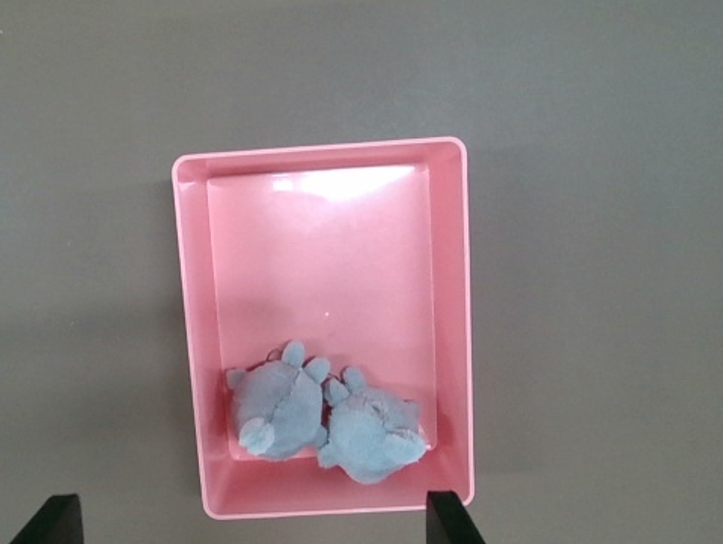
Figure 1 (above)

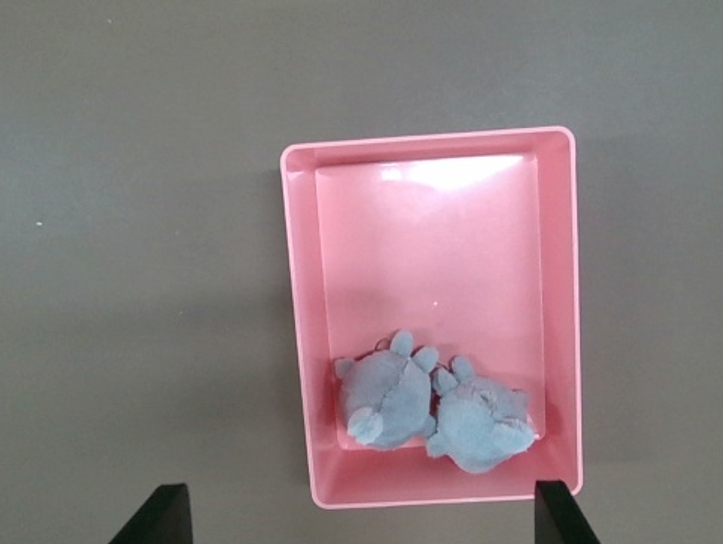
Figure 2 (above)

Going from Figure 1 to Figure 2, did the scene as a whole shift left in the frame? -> no
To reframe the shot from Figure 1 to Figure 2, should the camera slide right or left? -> left
